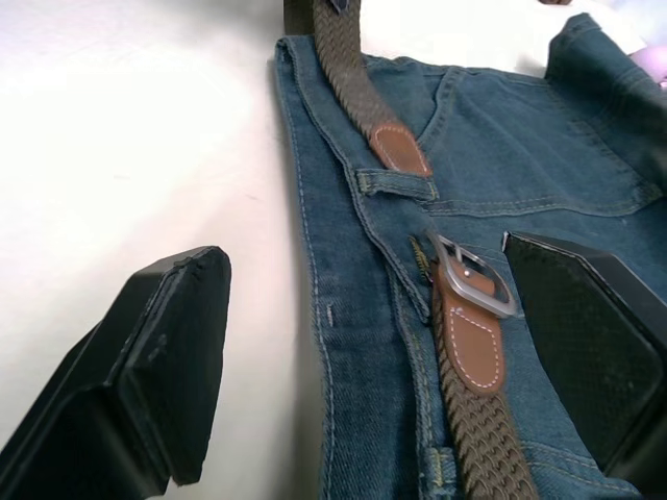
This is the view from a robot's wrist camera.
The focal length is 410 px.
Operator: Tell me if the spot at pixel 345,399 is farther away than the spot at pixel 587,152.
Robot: No
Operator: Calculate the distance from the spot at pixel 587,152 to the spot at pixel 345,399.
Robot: roughly 11.5 inches
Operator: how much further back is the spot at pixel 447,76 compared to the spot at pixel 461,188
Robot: Close to 2.9 inches.
